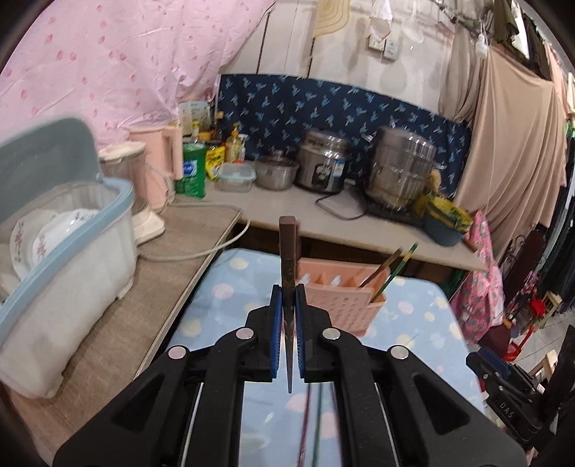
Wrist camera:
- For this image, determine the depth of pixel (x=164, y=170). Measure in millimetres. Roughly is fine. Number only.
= 545
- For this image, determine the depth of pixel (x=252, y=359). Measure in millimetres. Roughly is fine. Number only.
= 66
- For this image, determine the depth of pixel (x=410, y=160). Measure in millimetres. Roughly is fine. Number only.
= 708
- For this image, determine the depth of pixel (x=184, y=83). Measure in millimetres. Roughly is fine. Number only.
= 721
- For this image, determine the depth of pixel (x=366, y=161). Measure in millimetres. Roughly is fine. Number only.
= 1100
